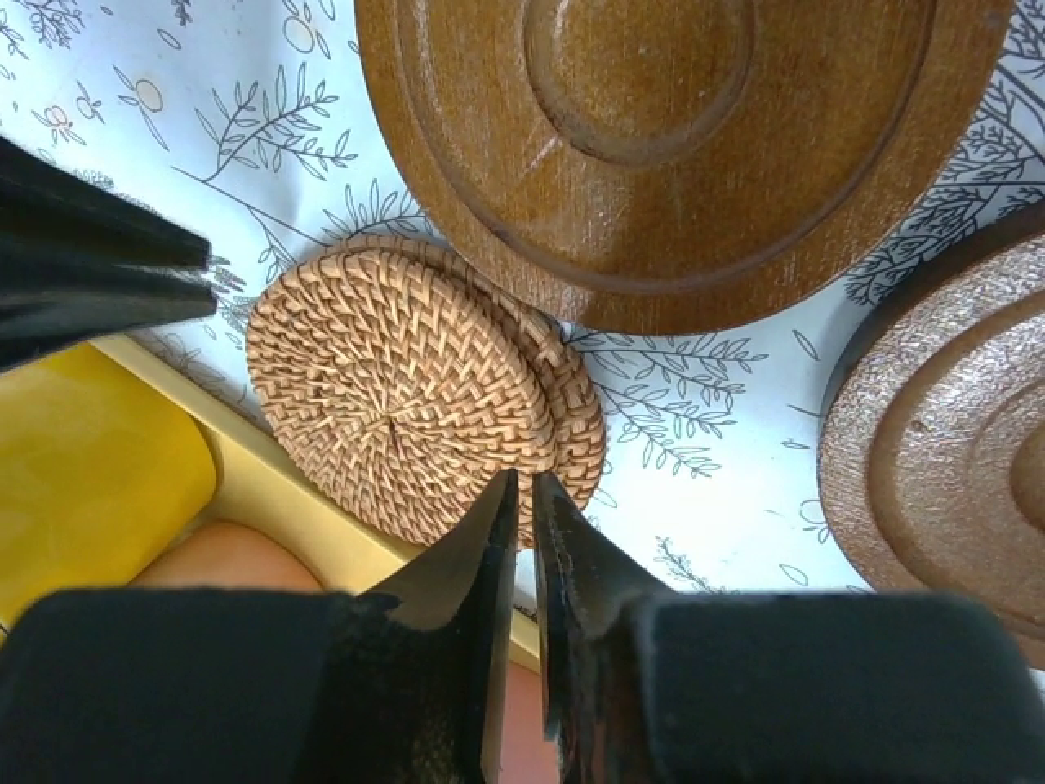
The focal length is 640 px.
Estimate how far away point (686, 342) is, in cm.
14.5
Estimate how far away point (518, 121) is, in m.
0.124
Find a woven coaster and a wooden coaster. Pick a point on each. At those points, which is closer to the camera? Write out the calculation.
Woven coaster: pixel (397, 396), depth ≈ 17.2 cm
Wooden coaster: pixel (647, 167), depth ≈ 12.0 cm
Compare the depths: 12.0 < 17.2
Answer: wooden coaster
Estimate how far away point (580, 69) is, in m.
0.116
